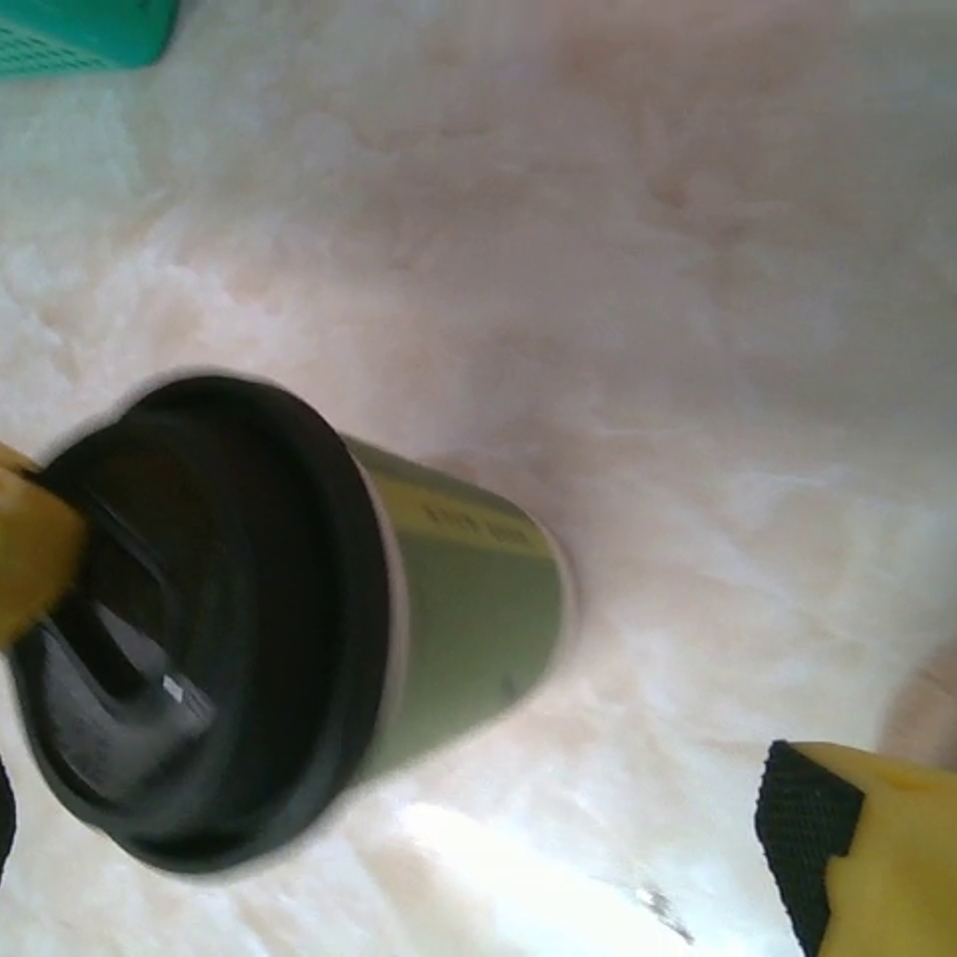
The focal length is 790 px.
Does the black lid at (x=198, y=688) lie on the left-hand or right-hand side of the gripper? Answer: left
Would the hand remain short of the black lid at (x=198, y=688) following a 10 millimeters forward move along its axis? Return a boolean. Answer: true
